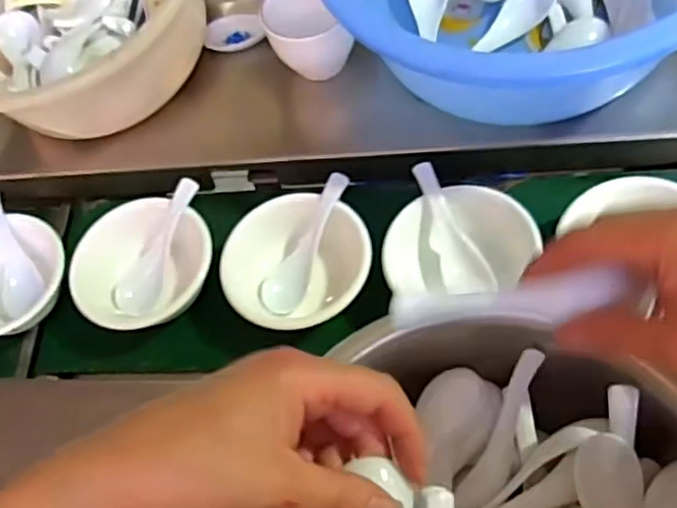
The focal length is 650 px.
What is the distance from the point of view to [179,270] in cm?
55.7

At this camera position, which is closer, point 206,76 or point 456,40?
point 456,40

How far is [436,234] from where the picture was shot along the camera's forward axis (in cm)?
49.8

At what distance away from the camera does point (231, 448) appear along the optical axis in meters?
0.230

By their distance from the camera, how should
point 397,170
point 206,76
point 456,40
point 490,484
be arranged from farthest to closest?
point 206,76
point 456,40
point 397,170
point 490,484

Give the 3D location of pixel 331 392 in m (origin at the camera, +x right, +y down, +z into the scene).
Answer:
(-0.002, 0.055, 0.248)

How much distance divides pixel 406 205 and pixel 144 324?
0.228m

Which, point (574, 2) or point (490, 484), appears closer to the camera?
point (490, 484)

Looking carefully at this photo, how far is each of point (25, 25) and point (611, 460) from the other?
63.8cm

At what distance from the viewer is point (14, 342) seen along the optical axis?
1.831 feet

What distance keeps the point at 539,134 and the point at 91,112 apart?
378 mm

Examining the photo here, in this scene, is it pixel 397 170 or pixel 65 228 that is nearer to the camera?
pixel 397 170

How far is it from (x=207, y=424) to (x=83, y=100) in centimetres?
38.6

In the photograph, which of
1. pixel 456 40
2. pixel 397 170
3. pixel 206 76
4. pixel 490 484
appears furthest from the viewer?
pixel 206 76

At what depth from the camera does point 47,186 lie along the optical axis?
671 mm

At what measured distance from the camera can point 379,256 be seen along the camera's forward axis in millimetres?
487

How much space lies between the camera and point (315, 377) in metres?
0.246

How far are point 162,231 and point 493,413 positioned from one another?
1.004ft

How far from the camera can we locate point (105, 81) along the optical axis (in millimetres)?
524

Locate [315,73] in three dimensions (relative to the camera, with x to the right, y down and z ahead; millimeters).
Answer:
(-18, -149, 582)

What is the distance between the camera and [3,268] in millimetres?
579

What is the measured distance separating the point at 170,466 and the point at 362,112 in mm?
454

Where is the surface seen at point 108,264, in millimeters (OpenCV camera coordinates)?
(-188, 12, 544)
